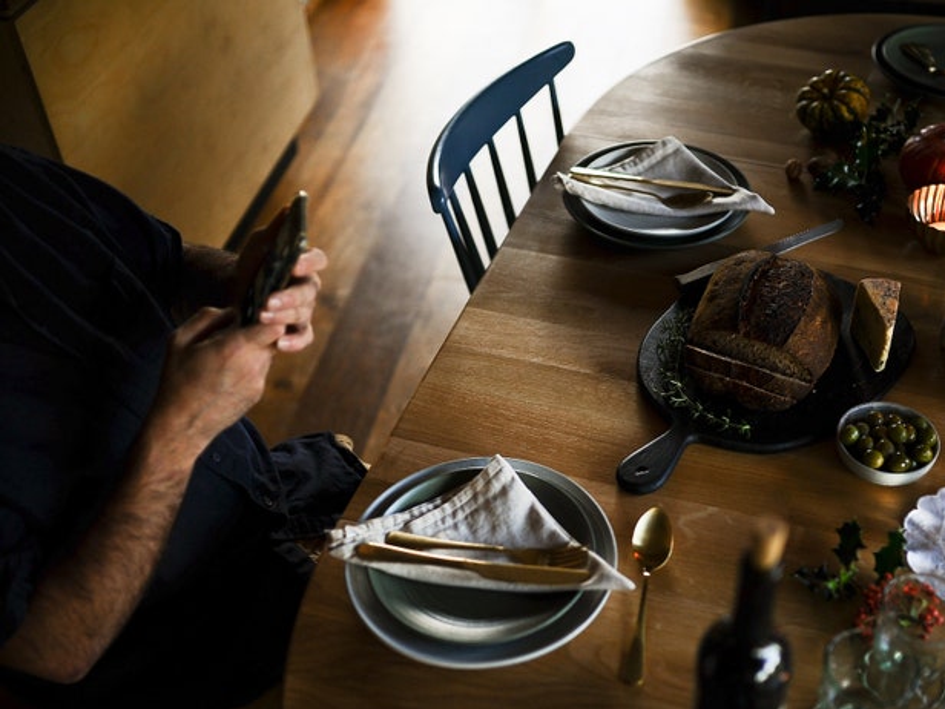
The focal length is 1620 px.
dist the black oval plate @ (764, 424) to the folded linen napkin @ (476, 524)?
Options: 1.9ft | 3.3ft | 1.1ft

1.1ft

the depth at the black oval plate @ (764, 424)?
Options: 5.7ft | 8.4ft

5.7ft

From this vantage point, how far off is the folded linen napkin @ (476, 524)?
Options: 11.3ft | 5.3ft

5.3ft

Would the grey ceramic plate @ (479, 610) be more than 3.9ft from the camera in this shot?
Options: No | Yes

Yes

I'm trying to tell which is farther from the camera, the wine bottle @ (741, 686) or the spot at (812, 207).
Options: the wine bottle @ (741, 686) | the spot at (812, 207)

the spot at (812, 207)

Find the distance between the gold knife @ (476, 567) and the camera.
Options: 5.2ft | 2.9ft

5.2ft

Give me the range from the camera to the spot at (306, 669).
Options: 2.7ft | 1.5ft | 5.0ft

5.0ft

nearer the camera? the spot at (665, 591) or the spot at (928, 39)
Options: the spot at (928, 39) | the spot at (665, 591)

the spot at (665, 591)

